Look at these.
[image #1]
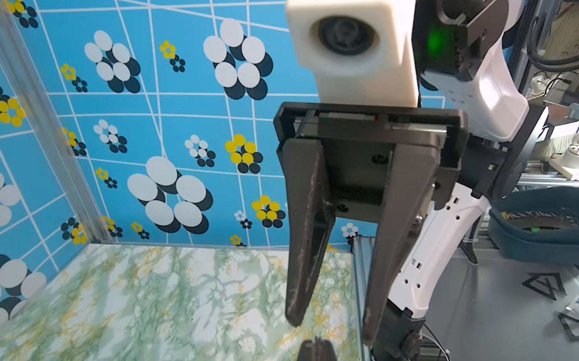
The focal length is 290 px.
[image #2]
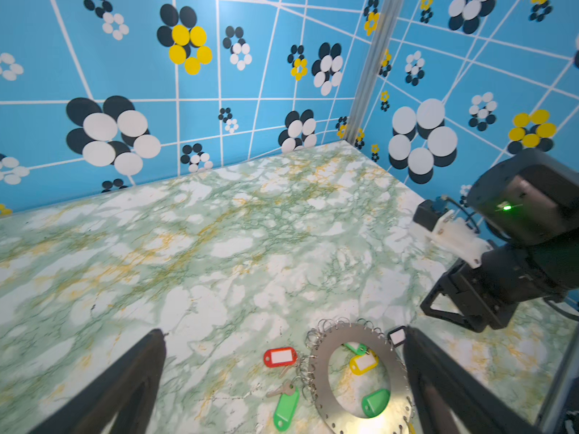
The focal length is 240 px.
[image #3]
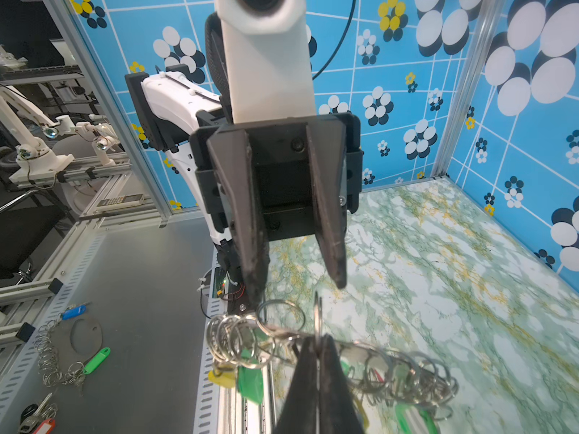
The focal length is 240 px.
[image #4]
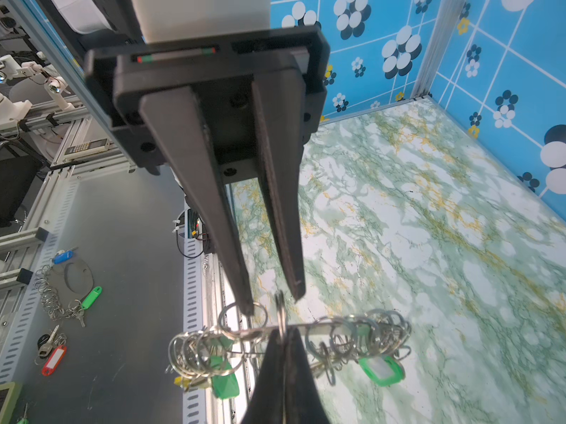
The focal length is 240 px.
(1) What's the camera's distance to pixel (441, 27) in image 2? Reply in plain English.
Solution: Approximately 59.8cm.
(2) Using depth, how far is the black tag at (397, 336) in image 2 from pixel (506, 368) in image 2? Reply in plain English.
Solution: Approximately 17.7cm.
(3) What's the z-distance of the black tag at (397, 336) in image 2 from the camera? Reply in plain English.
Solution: Maybe 41.6cm.
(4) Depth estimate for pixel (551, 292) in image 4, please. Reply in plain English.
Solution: Pixel (551, 292) in image 4 sits about 45.3cm away.
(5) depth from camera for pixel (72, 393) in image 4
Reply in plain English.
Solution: Close to 43.8cm.
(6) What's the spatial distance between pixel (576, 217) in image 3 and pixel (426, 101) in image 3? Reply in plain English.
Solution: Approximately 48.8cm.
